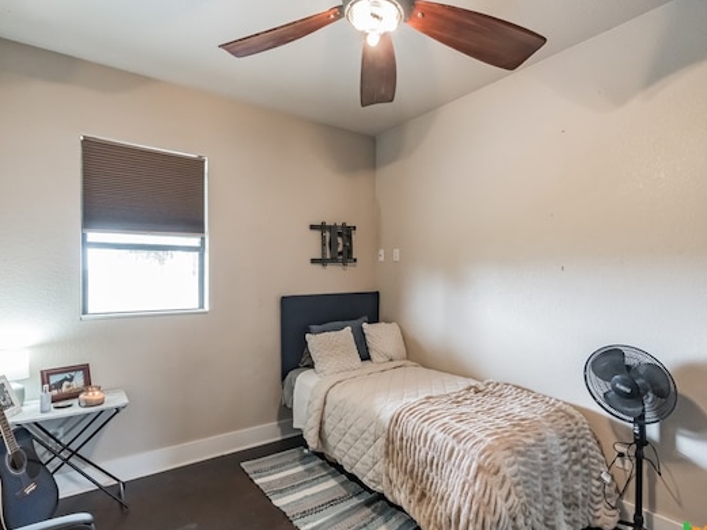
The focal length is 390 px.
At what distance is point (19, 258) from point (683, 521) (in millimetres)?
4057

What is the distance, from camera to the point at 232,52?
183cm

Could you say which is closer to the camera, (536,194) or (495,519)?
(495,519)

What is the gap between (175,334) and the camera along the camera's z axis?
2.94m

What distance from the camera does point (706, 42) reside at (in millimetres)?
1944

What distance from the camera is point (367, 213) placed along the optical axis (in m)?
4.01

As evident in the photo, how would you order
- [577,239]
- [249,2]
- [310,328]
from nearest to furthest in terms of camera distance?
[249,2] → [577,239] → [310,328]

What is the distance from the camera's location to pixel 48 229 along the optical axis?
2.53m

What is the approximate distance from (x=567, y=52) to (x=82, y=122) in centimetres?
321

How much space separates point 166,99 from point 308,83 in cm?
107

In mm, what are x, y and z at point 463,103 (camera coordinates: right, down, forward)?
(897, -1312, 3167)

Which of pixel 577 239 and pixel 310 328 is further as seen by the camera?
pixel 310 328

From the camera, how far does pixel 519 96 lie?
277 centimetres

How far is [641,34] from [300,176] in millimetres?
2572

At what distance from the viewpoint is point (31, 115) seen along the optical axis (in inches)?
98.0

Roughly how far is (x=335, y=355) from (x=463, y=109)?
7.46 ft

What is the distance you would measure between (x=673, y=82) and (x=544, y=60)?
80cm

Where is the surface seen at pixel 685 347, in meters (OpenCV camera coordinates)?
(1.74, 0.43, 1.99)

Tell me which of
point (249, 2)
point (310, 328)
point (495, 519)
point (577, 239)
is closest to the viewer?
point (495, 519)

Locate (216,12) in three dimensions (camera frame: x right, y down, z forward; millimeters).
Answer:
(-749, -1381, 2164)

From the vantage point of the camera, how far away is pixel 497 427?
1.99 metres

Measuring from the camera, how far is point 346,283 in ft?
12.7

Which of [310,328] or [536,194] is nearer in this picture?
[536,194]
